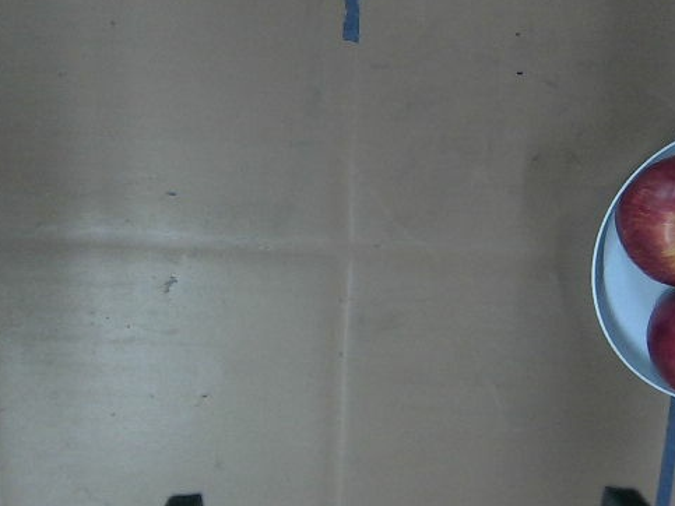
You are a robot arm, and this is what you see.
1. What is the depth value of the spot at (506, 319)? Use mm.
Looks like 434 millimetres.
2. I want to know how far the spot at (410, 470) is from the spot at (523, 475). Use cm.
Roughly 8 centimetres.
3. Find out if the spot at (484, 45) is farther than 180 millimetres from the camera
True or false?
true
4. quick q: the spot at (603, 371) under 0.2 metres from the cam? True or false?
false
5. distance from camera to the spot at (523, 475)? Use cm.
The camera is 45 centimetres from the spot at (523, 475).
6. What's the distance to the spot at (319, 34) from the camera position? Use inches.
16 inches, roughly.
